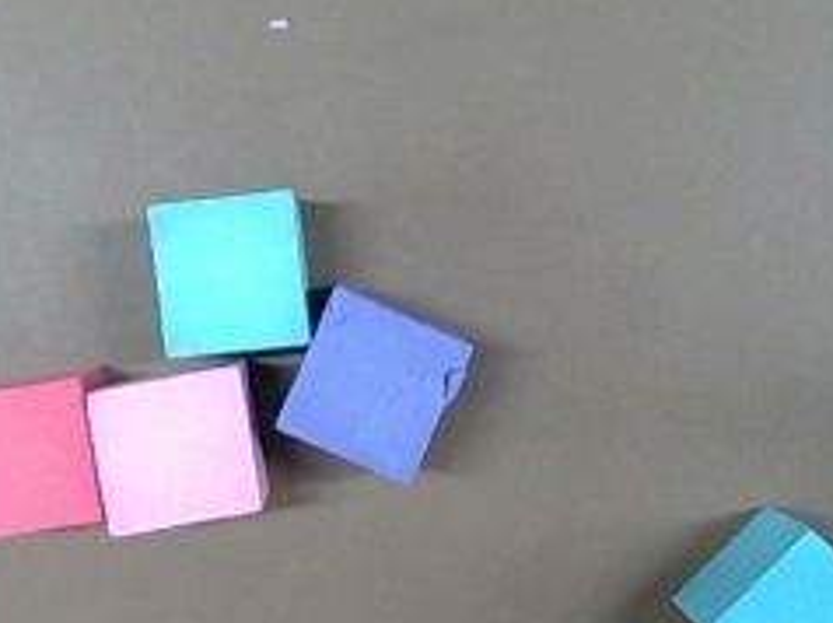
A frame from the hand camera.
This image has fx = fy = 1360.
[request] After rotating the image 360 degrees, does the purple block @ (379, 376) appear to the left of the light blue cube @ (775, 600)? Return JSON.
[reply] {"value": "yes"}
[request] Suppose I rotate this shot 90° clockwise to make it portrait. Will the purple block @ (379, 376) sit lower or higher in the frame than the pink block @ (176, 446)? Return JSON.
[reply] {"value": "lower"}
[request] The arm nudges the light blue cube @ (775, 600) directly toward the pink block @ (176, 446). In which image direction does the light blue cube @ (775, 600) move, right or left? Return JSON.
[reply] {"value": "left"}
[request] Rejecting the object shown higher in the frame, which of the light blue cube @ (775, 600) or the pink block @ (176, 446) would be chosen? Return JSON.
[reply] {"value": "the light blue cube"}
